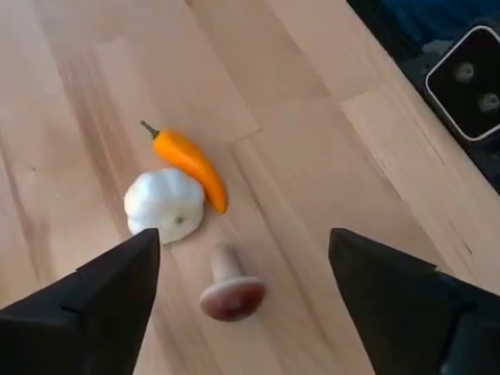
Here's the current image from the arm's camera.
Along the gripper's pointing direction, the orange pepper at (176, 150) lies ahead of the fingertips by 7.4 cm.
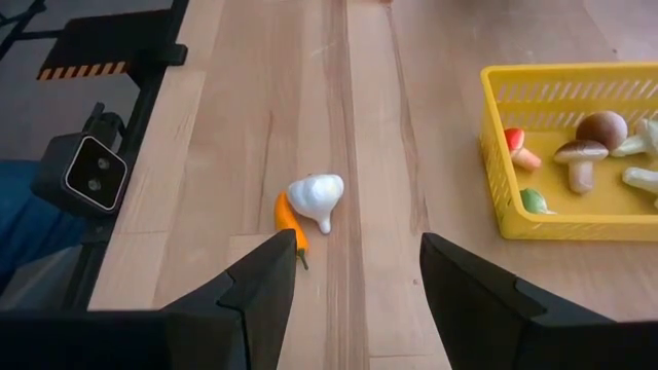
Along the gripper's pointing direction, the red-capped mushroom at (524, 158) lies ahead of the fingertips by 12.8 cm.
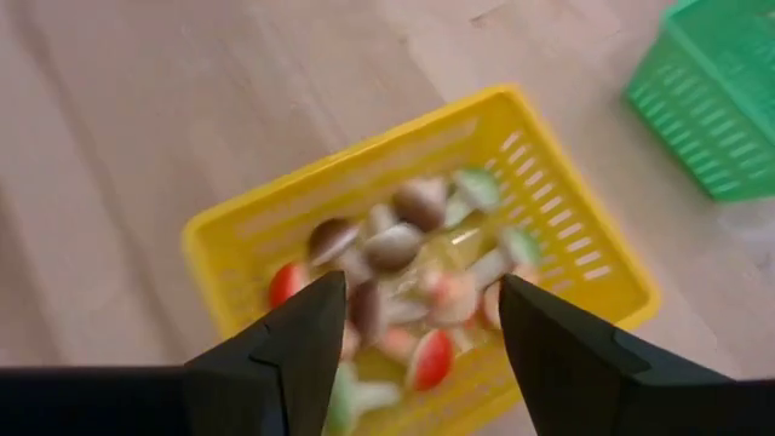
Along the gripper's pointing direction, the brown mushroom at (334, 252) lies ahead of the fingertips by 6.6 cm.
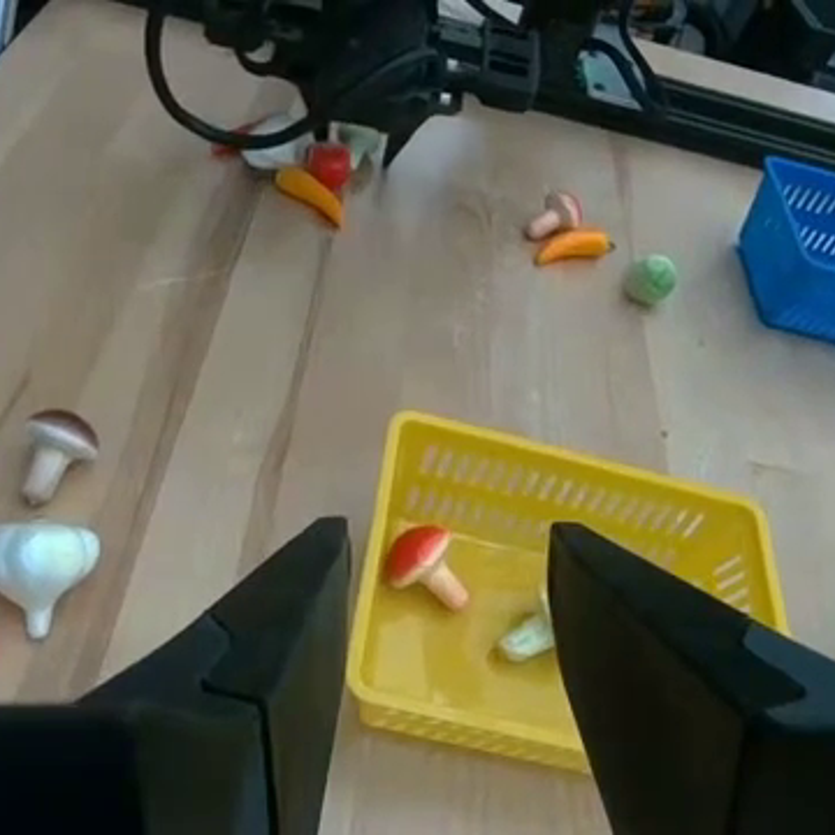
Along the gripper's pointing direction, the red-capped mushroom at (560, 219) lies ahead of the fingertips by 38.4 cm.
